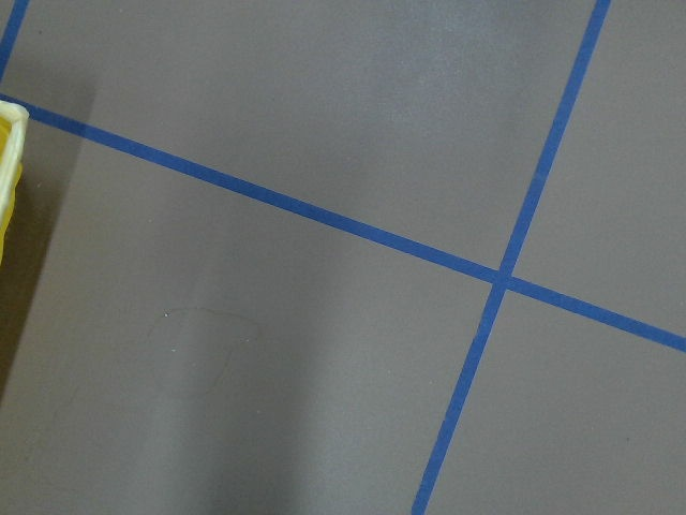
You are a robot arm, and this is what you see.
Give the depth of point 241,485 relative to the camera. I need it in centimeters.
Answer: 36.6
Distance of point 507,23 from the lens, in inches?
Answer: 14.0
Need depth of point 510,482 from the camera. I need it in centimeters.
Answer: 36.4
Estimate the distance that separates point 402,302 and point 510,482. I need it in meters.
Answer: 0.155
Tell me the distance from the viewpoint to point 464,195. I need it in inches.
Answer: 14.2
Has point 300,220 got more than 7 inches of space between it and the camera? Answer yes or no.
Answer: yes
